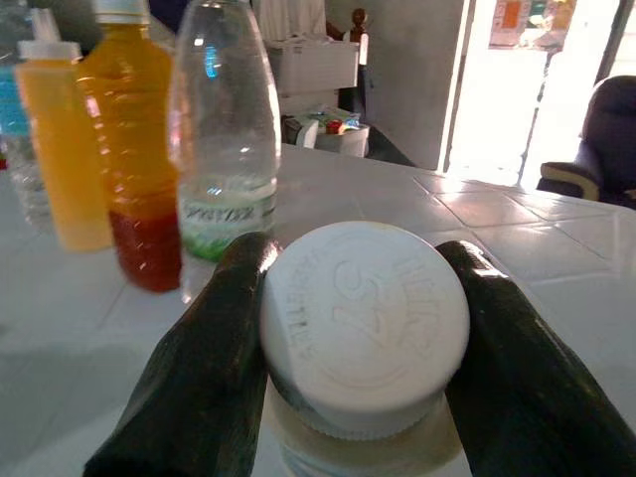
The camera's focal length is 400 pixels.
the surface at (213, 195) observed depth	22.4 cm.
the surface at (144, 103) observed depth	25.0 cm.
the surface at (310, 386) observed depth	6.2 cm.
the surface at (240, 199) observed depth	22.8 cm.
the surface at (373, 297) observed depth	6.8 cm.
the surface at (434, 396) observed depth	6.2 cm.
